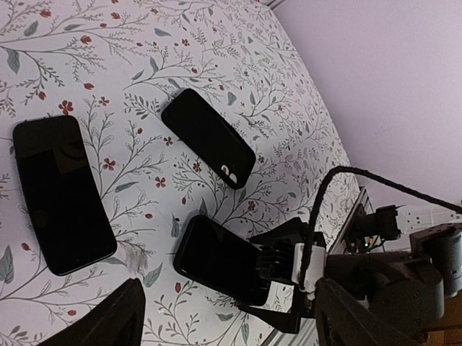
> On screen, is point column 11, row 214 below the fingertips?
no
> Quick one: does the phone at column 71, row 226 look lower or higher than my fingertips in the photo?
higher
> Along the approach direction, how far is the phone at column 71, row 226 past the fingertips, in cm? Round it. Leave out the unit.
8
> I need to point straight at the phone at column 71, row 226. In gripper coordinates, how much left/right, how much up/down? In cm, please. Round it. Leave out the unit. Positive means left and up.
(14, -4)
